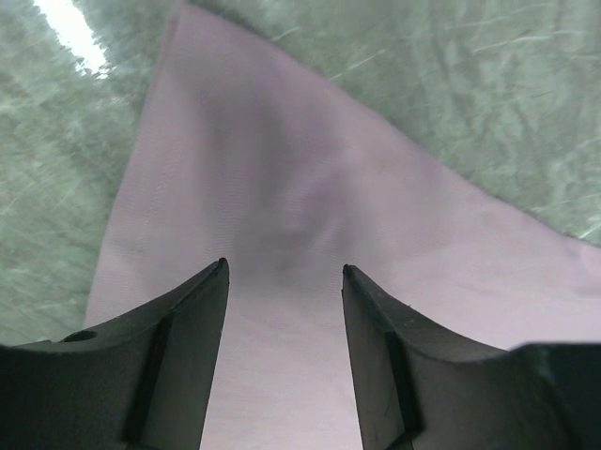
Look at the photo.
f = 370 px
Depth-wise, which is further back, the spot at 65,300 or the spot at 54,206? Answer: The spot at 65,300.
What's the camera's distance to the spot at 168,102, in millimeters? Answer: 137 millimeters.
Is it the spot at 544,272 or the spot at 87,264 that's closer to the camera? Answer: The spot at 87,264.
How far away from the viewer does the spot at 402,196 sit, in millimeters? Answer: 182 millimeters.
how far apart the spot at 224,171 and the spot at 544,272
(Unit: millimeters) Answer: 215 millimeters.
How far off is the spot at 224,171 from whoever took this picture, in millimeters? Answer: 157 millimeters.
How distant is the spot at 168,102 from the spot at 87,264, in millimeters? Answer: 87 millimeters.
